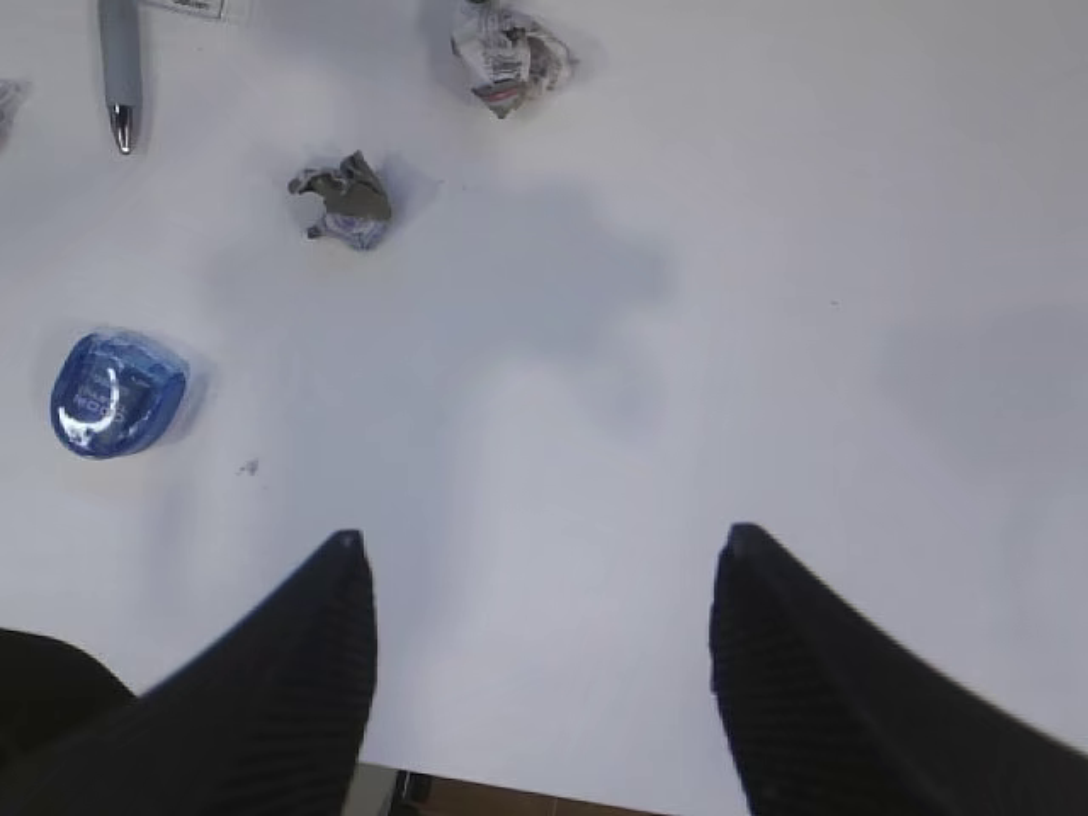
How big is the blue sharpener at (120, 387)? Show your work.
Physical size ≈ 4.8 cm
Edge pixels: (85, 458), (146, 337)
Size in the image = sqrt((146 - 85)^2 + (458 - 337)^2) = 136 px
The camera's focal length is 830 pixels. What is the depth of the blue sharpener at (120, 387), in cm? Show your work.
Distance = focal length * physical size / size in the image = 830 * 4.8 / 136 = 29.3 cm
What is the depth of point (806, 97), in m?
0.32
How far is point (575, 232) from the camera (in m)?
0.32
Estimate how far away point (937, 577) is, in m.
0.32
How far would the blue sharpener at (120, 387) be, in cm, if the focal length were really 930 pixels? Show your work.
Distance = focal length * physical size / size in the image = 930 * 4.8 / 136 = 32.8 cm
